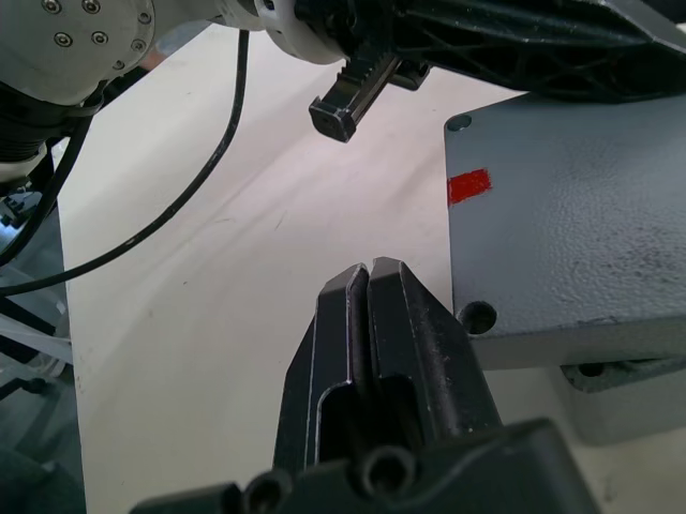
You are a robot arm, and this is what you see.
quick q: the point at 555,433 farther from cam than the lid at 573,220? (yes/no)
No
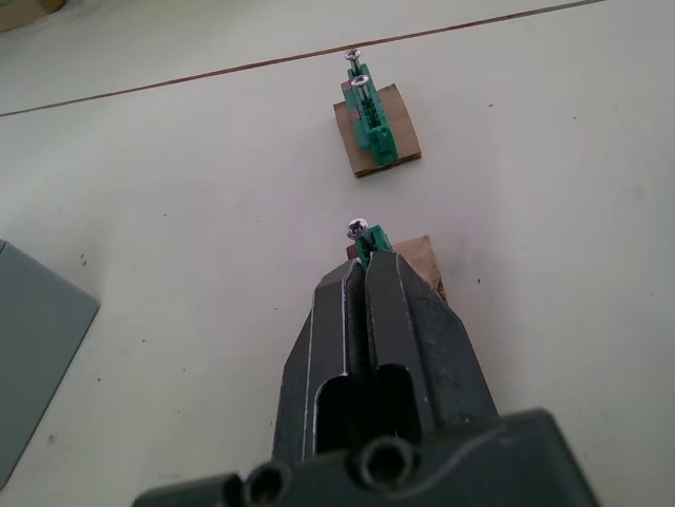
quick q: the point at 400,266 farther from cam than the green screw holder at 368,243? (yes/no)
No
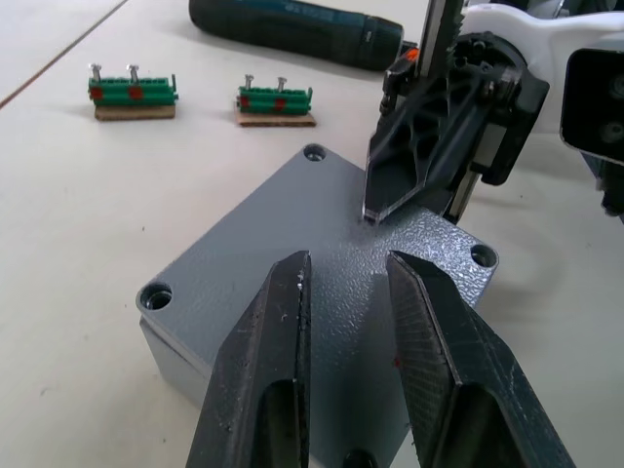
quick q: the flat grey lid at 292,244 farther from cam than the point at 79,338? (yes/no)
No
